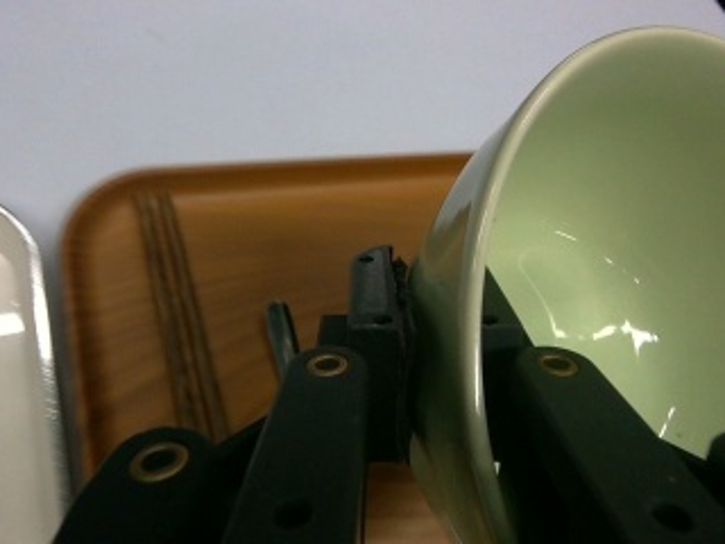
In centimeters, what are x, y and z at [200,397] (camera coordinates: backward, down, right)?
(-16.5, 4.2, -5.4)

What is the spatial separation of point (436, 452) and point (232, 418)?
0.10 meters

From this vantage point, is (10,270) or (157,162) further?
(157,162)

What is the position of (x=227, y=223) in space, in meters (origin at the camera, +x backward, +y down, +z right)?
(-0.197, -0.019, -0.054)

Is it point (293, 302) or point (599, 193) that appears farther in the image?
point (293, 302)

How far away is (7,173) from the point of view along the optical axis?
17.9 centimetres

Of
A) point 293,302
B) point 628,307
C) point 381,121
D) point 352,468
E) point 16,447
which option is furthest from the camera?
point 381,121

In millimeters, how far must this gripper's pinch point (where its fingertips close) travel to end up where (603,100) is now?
68

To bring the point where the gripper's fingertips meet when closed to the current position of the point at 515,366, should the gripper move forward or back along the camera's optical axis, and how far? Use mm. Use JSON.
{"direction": "back", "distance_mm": 41}

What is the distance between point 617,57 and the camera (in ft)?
0.33

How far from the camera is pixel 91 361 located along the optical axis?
0.509 ft

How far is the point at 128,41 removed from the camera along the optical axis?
8.74 inches

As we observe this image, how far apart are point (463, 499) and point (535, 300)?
4.14 inches

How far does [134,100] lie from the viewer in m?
0.21

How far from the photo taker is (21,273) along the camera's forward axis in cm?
16.2

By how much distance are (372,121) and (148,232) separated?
0.13 metres

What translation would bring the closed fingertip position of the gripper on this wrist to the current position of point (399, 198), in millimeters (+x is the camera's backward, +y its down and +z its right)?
(-119, -42, 7)

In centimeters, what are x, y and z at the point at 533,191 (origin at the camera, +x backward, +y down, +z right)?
(-14.8, -2.4, 5.2)

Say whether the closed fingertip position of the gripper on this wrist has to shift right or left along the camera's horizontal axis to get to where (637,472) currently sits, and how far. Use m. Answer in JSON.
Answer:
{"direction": "right", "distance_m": 0.019}

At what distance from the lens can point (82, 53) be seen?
0.21 m

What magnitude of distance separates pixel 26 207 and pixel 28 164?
0.02 metres

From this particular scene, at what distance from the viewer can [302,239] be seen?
20.5cm

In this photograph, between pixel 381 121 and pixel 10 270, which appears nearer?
pixel 10 270

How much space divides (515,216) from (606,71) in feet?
0.18

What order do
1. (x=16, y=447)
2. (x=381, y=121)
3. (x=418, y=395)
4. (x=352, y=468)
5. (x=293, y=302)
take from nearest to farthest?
(x=352, y=468), (x=418, y=395), (x=16, y=447), (x=293, y=302), (x=381, y=121)

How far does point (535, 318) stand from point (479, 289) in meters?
0.10

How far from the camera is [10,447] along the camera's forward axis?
144 mm
